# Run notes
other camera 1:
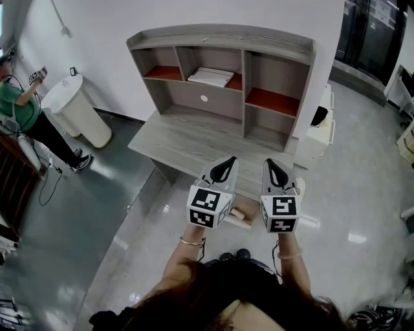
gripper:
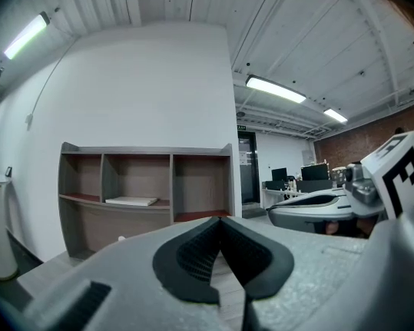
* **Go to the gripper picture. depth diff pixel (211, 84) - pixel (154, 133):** 0.089 meters
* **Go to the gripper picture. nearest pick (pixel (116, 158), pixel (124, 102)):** Pixel (116, 158)
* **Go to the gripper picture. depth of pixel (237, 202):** 0.601 meters
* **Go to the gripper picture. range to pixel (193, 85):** 0.650 meters
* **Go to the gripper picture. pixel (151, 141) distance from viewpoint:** 0.575 meters
